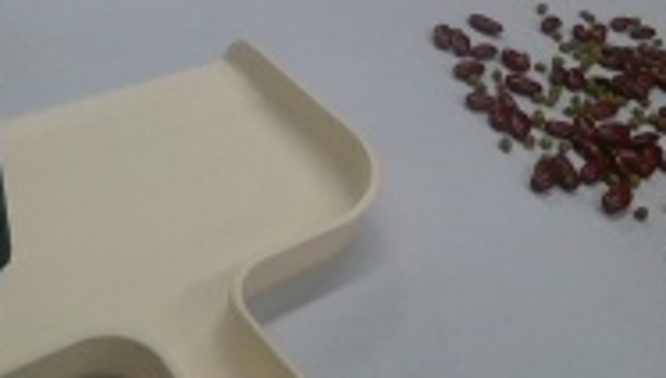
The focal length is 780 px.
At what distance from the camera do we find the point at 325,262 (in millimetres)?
236

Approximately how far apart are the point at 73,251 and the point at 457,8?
235mm

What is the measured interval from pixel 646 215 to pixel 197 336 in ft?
0.548

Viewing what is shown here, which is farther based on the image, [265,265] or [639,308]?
[639,308]

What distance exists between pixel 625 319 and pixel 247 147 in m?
0.131

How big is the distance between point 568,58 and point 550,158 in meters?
0.088

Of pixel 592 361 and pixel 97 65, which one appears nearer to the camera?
pixel 592 361

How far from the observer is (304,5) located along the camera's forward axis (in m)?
0.351

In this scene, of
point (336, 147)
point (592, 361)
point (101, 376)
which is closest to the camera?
point (101, 376)

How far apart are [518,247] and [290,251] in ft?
0.280

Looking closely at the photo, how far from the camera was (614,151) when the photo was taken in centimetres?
30.4

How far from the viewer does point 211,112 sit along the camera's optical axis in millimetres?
275

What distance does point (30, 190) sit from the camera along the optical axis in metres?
0.229

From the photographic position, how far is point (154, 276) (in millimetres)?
216

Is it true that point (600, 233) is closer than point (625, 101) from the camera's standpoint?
Yes

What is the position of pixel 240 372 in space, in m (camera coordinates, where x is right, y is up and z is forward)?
(-0.023, -0.044, 0.195)

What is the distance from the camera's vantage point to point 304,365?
208mm

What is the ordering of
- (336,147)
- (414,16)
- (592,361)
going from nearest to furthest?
1. (592,361)
2. (336,147)
3. (414,16)

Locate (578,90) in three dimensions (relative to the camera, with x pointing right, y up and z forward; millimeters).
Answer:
(107, 43, 339)

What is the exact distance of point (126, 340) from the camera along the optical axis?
0.593 feet

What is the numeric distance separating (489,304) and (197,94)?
12.6cm

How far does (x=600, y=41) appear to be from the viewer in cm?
37.5

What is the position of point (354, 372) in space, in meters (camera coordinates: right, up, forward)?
(0.005, -0.047, 0.209)
